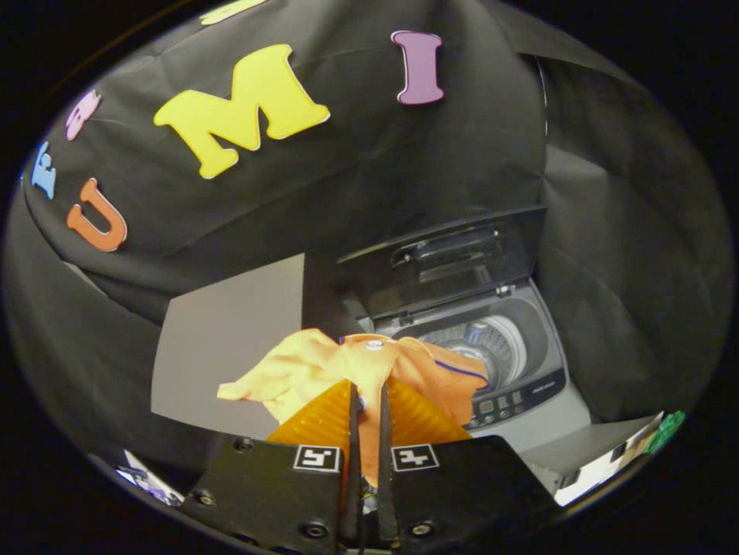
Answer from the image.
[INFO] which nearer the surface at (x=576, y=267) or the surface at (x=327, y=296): the surface at (x=327, y=296)
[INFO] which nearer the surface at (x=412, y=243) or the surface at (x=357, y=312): the surface at (x=412, y=243)
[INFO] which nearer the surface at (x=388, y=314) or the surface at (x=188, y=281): the surface at (x=388, y=314)
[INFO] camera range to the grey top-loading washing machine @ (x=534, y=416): 34 cm
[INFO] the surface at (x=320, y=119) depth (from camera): 41 cm
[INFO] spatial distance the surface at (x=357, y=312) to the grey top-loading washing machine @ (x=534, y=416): 46 cm
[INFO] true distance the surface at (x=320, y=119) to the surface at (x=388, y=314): 51 cm
